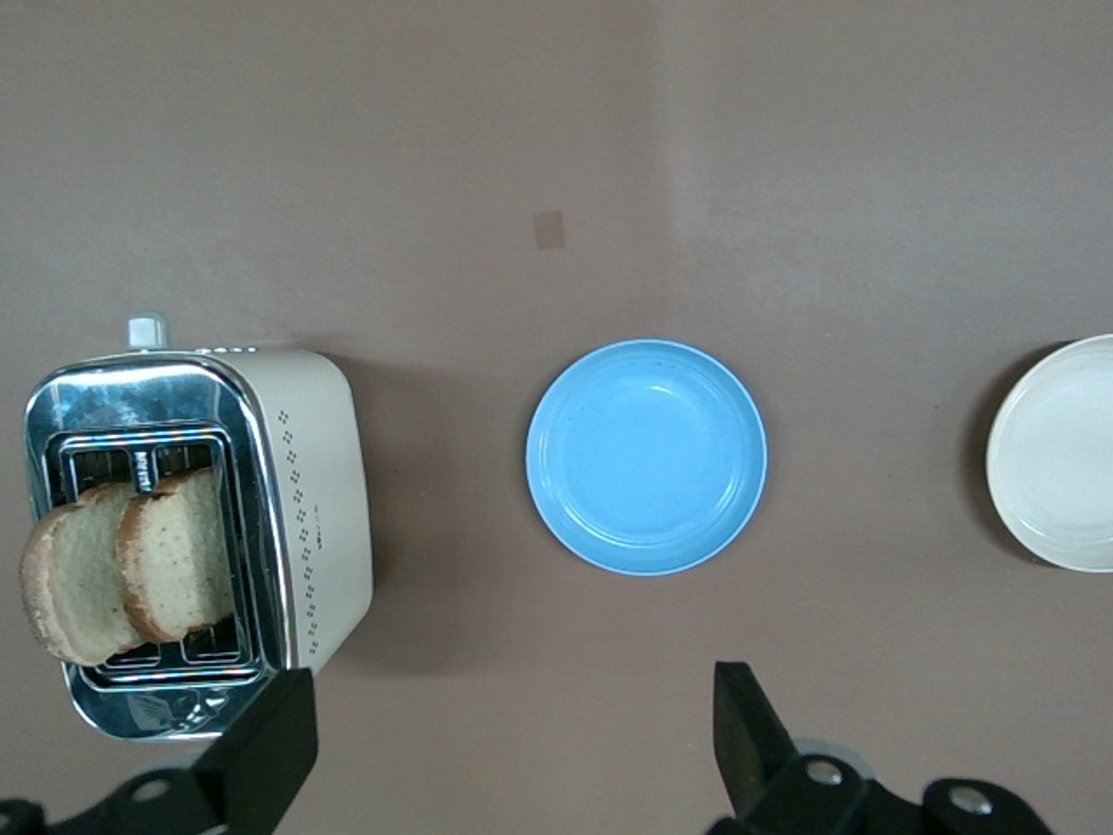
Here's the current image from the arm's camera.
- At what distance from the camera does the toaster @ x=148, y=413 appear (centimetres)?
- 40.2 cm
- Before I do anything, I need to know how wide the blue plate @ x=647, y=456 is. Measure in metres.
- 0.198 m
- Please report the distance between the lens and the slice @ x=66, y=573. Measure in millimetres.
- 384 mm
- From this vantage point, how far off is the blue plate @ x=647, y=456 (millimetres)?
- 571 mm
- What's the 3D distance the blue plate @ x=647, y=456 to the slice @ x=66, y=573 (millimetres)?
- 407 mm
